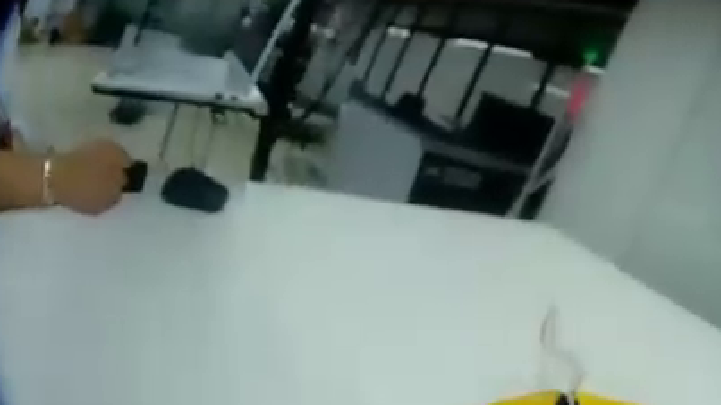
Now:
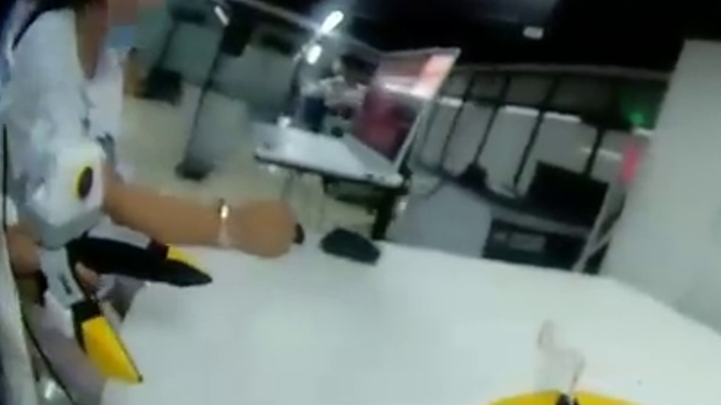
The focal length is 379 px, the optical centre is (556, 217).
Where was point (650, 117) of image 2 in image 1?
[603, 55]
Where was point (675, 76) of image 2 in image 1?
[634, 14]
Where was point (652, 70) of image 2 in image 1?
[610, 7]
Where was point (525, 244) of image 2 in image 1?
[459, 180]
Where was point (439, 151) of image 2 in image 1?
[383, 81]
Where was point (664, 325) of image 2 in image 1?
[601, 289]
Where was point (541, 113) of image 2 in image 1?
[490, 46]
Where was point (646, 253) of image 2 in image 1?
[591, 196]
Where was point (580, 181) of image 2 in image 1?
[526, 115]
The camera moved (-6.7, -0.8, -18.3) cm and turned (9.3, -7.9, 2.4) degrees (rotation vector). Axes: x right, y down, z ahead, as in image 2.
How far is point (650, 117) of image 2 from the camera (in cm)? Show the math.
In image 1: (603, 55)
Lens distortion: too large to triangulate
Estimated depth ≈ 345.8 cm
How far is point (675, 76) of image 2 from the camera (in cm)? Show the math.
In image 1: (634, 14)
Lens distortion: too large to triangulate
Estimated depth ≈ 293.1 cm
